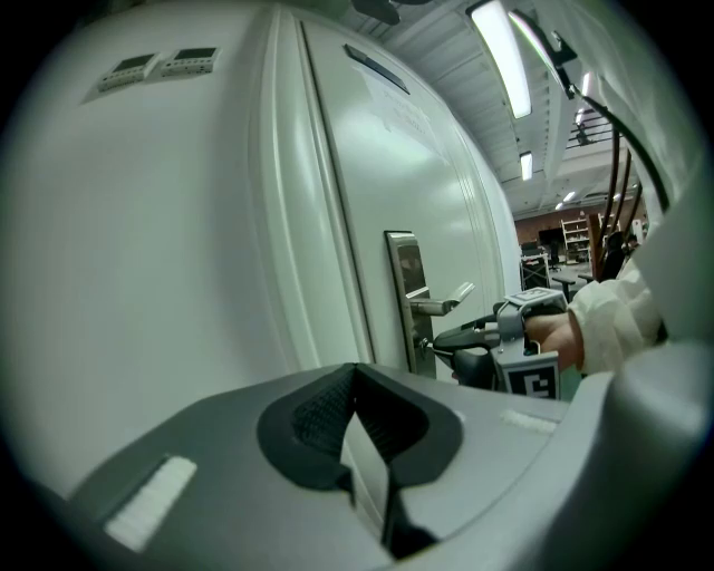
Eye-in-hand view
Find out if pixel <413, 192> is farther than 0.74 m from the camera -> Nope.
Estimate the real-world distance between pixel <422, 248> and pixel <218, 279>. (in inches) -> Around 12.1 in.
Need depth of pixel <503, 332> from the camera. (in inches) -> Around 7.0 in.
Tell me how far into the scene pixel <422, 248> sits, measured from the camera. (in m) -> Around 0.301 m.
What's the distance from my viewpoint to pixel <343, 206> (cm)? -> Around 20.4 cm.
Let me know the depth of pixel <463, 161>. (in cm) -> Around 62.1 cm.
